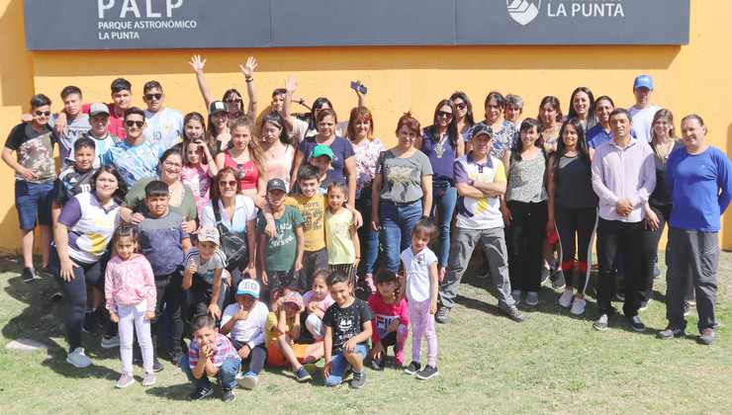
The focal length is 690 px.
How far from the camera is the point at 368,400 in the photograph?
5289 millimetres

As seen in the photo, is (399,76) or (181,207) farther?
(399,76)

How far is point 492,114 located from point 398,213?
1.54 m

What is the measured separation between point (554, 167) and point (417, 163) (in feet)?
4.55

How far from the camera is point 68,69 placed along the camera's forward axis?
806 centimetres

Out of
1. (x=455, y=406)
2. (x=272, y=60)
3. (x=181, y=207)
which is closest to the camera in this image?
(x=455, y=406)

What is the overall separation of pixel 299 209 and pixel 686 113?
539 cm

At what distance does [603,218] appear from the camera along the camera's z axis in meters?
6.61

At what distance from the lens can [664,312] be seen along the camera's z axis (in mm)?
6980

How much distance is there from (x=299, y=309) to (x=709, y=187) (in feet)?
12.5

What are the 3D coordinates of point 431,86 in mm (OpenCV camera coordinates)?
(795, -1465, 8344)

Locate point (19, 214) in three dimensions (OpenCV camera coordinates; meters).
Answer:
(-3.70, 0.08, 7.36)

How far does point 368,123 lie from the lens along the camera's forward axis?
7.02 m

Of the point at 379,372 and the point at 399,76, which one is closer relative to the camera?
the point at 379,372

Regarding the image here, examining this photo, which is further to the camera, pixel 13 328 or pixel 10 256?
pixel 10 256

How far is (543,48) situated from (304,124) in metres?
3.15

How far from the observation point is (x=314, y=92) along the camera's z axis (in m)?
8.26

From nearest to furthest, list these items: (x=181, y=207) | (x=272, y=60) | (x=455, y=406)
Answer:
(x=455, y=406) → (x=181, y=207) → (x=272, y=60)

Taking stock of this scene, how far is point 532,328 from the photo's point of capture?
21.7 ft

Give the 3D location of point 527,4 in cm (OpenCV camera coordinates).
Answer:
(192, -242, 821)

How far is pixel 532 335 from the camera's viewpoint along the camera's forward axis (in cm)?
648

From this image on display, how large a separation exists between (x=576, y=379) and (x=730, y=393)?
1133 mm

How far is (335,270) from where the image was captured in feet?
20.4
